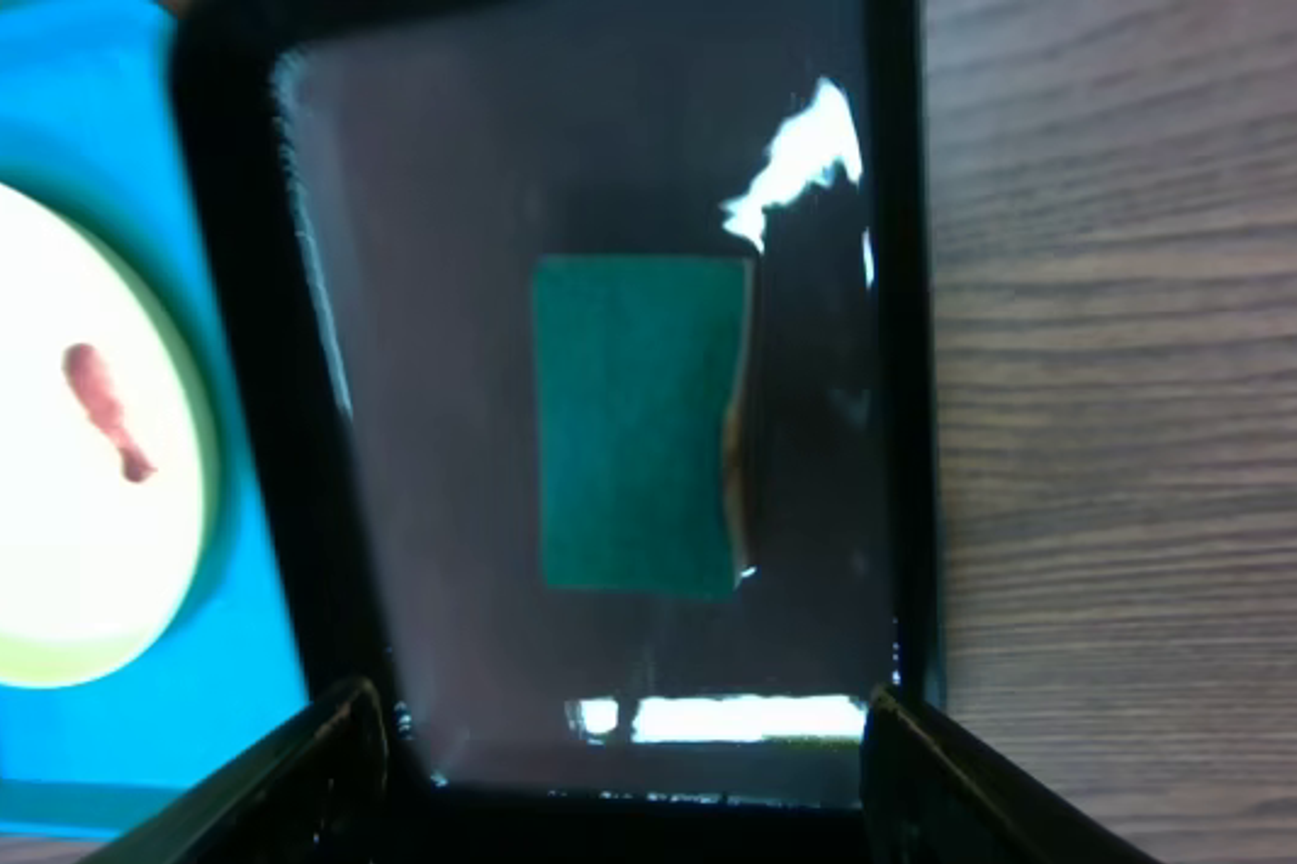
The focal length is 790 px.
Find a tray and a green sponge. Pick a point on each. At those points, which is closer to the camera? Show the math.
Tray: at (10, 88), depth ≈ 26.1 cm
Green sponge: at (638, 315), depth ≈ 20.4 cm
Comparison: 20.4 < 26.1
Answer: green sponge
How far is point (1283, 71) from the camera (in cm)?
18.3
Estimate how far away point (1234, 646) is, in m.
0.21
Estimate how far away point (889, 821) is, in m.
0.09
